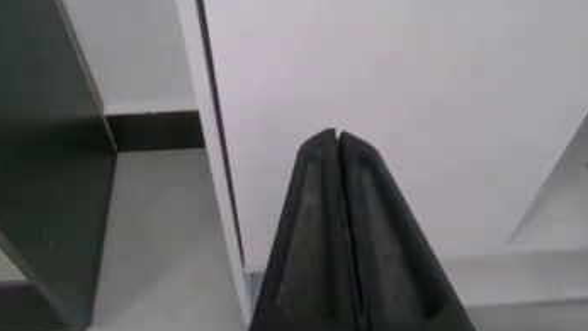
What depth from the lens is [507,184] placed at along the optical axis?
0.326 m

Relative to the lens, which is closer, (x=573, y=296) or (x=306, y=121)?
(x=306, y=121)

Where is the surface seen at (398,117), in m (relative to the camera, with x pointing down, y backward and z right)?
(-0.023, -0.271, 0.051)

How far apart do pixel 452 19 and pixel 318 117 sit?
0.250 feet

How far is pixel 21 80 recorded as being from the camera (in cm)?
37.3

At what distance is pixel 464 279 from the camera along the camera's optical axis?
486 mm

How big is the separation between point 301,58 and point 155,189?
374mm

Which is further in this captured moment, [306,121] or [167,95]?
[167,95]

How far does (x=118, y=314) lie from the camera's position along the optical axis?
1.601 feet

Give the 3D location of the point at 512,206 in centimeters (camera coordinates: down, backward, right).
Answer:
(2.6, -34.9, 13.7)

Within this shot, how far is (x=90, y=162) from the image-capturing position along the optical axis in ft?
1.666

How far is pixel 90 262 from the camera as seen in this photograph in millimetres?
489

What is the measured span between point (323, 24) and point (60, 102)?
11.78 inches

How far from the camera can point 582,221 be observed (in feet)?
1.360

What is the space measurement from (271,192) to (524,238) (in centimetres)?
20.9

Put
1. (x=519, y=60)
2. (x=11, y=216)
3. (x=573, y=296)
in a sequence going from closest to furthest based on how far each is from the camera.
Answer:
(x=519, y=60)
(x=11, y=216)
(x=573, y=296)

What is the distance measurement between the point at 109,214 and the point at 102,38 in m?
0.175

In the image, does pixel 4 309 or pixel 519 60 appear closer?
pixel 519 60

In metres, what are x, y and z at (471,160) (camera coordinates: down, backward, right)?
(-0.003, -0.304, 0.097)

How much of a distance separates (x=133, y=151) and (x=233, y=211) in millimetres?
307

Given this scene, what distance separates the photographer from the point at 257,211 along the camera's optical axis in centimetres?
32.9

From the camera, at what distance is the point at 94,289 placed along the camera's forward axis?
1.619 feet

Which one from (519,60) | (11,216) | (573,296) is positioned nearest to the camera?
(519,60)
